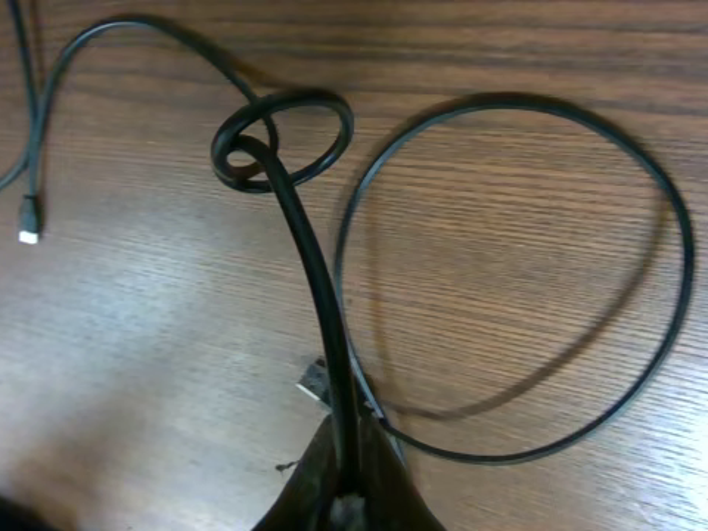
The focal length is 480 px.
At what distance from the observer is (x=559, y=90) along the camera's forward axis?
14.4cm

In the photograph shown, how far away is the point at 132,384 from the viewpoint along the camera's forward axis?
273 millimetres

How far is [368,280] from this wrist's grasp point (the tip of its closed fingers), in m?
0.100

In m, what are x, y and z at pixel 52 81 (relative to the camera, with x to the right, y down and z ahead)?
(-0.142, -0.086, 0.223)

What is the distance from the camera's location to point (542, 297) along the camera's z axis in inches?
6.52

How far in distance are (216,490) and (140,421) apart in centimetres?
6.0

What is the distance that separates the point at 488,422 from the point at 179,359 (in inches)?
6.21

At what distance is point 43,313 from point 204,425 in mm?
123

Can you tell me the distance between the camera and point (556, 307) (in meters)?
0.165

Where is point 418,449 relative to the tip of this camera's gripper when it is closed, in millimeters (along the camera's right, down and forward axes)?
(28, 45, 112)

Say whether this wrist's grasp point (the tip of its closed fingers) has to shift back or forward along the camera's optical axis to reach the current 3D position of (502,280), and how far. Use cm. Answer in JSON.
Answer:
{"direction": "forward", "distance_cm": 7.4}

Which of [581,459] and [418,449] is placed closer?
[581,459]

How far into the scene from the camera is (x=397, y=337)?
0.193 meters

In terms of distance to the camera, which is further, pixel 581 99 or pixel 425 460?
pixel 425 460

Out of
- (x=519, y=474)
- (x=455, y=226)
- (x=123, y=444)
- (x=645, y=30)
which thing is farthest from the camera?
(x=123, y=444)

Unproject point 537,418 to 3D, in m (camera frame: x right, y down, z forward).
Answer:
(0.070, 0.058, 0.180)

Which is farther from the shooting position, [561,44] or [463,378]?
[463,378]

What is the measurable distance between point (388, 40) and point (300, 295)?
106mm

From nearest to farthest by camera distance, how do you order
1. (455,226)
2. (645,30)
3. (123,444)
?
(645,30)
(455,226)
(123,444)

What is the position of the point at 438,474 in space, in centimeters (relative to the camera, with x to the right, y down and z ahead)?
(3.7, 9.1, 20.7)

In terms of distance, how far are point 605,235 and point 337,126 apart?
9.9 cm

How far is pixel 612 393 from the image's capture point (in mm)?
166

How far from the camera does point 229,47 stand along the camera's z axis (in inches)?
7.20

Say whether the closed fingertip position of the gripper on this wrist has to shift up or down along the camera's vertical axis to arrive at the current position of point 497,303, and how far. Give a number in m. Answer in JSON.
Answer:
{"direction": "up", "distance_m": 0.021}

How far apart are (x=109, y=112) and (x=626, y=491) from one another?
0.265 m

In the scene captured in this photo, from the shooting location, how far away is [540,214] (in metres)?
0.157

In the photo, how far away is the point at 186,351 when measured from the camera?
0.807 ft
